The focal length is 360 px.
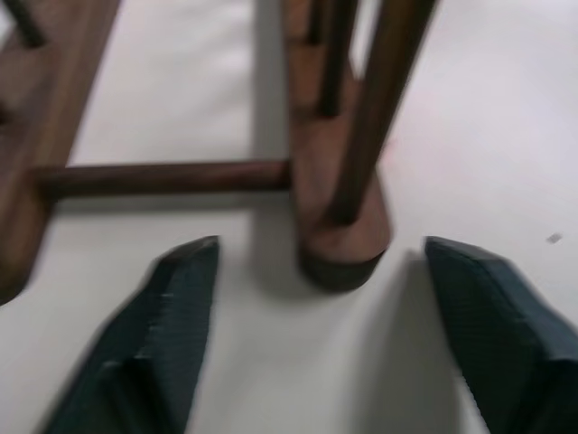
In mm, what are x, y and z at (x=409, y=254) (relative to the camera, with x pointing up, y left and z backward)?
(-10, -35, -103)

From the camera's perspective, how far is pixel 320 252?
0.085 m

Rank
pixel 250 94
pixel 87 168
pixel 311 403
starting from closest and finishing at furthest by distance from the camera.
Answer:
pixel 311 403, pixel 87 168, pixel 250 94

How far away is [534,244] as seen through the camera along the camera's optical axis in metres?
0.104

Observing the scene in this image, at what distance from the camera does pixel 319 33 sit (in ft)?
0.404

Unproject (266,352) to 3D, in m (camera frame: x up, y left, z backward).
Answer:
(-0.033, 0.005, -0.088)

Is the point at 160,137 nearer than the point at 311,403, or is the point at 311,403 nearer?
the point at 311,403

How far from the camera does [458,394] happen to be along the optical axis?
8.4 centimetres

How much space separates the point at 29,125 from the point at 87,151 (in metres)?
0.018

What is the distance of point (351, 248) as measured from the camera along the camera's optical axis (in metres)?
0.085

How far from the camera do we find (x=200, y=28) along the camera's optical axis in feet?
0.508

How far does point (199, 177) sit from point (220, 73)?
58 mm

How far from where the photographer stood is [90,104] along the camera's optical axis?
13.3 cm

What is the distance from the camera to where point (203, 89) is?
13.5cm

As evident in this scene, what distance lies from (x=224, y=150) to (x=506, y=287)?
8.9cm

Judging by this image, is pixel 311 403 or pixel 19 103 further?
pixel 19 103

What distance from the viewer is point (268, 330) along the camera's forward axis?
3.56 inches

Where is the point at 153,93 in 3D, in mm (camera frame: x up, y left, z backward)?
(48, 51, -134)

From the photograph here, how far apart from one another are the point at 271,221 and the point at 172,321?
47mm

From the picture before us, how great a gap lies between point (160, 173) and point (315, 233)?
0.050 m

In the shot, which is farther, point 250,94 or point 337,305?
point 250,94

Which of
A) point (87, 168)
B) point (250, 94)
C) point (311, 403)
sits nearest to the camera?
point (311, 403)

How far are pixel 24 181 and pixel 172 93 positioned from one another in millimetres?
59
